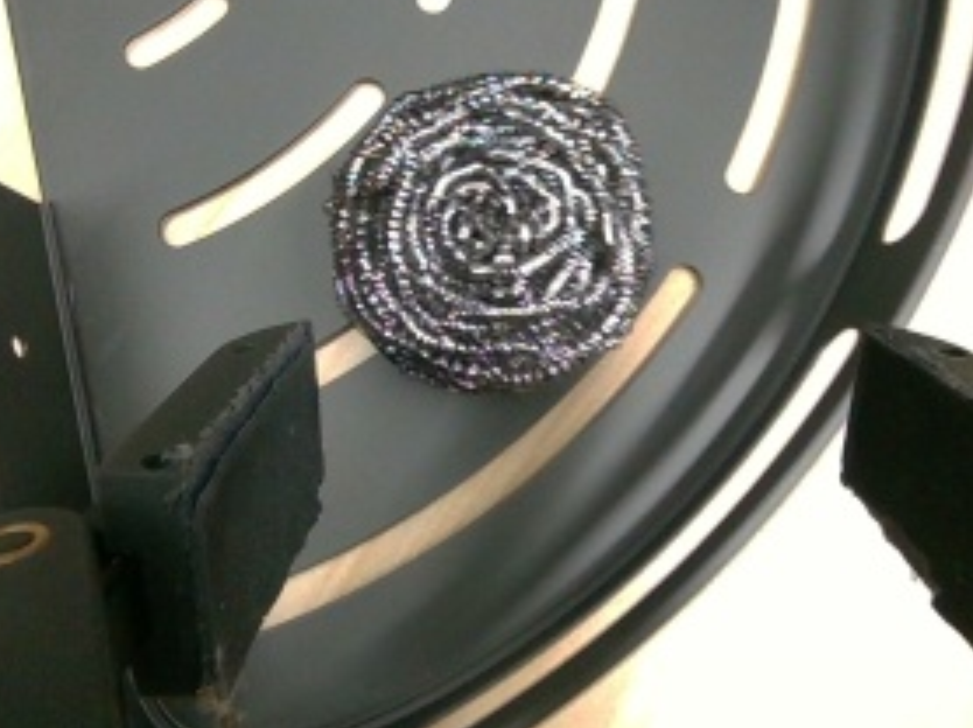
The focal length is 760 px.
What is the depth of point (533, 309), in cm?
12.5
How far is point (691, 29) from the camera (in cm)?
17.6
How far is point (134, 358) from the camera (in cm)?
15.9
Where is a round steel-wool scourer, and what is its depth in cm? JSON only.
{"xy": [495, 229], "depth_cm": 12.5}
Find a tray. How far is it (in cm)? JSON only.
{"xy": [827, 8], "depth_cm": 17.8}
